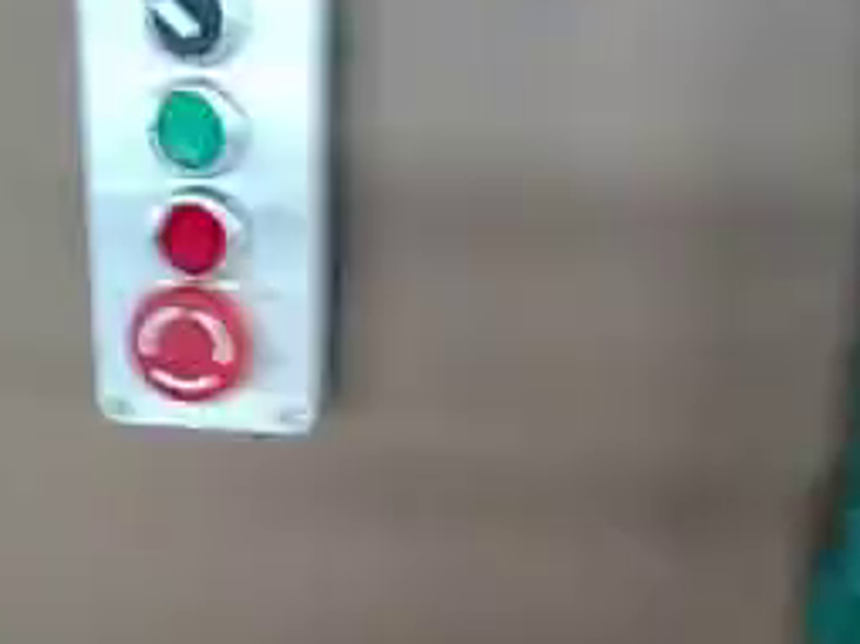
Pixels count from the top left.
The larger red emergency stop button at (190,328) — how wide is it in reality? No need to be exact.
4cm.

